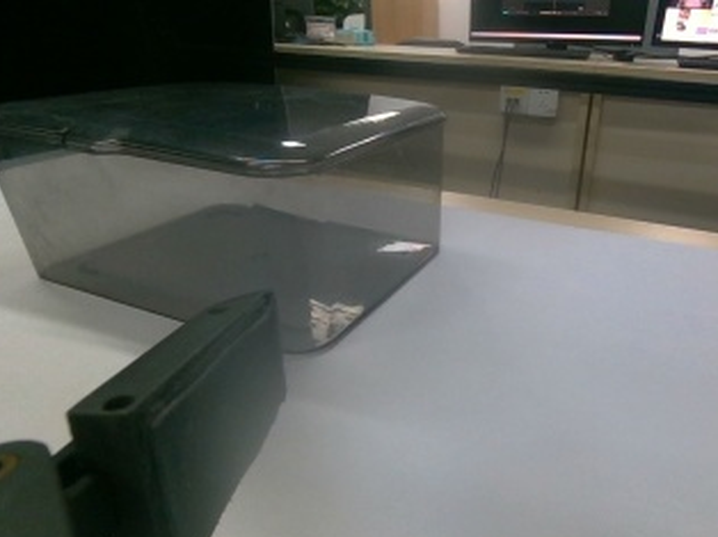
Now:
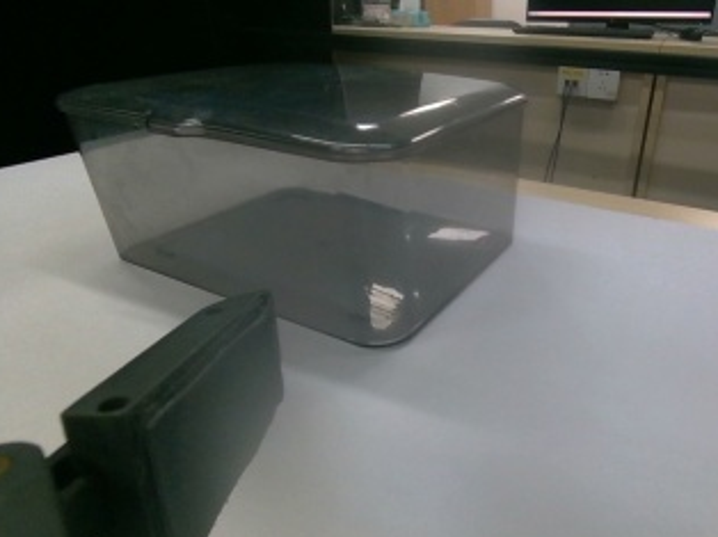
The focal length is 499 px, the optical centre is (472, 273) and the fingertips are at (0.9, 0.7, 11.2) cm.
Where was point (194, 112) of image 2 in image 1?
[113, 129]
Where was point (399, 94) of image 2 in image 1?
[319, 112]
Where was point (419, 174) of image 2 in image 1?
[337, 188]
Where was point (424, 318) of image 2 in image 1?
[347, 325]
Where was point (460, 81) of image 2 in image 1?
[383, 100]
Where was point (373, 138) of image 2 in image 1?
[290, 154]
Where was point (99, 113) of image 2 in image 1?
[15, 131]
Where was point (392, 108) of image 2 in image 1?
[310, 125]
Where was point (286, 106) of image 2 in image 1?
[206, 124]
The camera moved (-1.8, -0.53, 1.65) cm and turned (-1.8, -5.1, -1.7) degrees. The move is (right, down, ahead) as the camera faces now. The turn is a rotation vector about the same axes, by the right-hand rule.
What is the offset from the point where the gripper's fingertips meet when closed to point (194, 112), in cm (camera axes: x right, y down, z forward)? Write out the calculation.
In image 1: (113, 129)
Lens distortion: small, but the parallax is too slight for a reliable depth
Estimated depth ≈ 23.1 cm
Right of the camera = (x − centre x) × depth ÷ focal length = (194 − 472) × 23.1 ÷ 499 = -12.9 cm
Down from the camera = (y − centre y) × depth ÷ focal length = (112 − 273) × 23.1 ÷ 499 = -7.5 cm
From the fingertips = (right, down, depth) − fingertips = (-12.9, -7.5, 23.1) − (0.9, 0.7, 11.2) = (-13.8, -8.2, 11.9) cm
If I closed now, would that point be between the fingertips? no
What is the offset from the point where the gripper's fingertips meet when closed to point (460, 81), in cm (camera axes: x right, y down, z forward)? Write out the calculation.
In image 1: (383, 100)
Lens distortion: small
Without the rotation = (383, 100) rotated by (1.8, 5.1, 1.7) degrees = (433, 82)
Parallax in x = 433 − 460 = -27 px
Pixels from centre = 433 − 472 = -39 px
Depth = (focal length × move right − pixels from centre × move ahead) ÷ parallax = (499 × (-1.8) − (-39) × 1.65) ÷ (-27) = (-898.2 − (-64.35)) ÷ (-27) = -833.85 ÷ (-27) = 30.9 cm
Right of the camera = (x − centre x) × depth ÷ focal length = (460 − 472) × 30.9 ÷ 499 = -0.7 cm
Down from the camera = (y − centre y) × depth ÷ focal length = (81 − 273) × 30.9 ÷ 499 = -11.9 cm
From the fingertips = (right, down, depth) − fingertips = (-0.7, -11.9, 30.9) − (0.9, 0.7, 11.2) = (-1.6, -12.6, 19.7) cm
If I closed now, would that point be between the fingertips? no
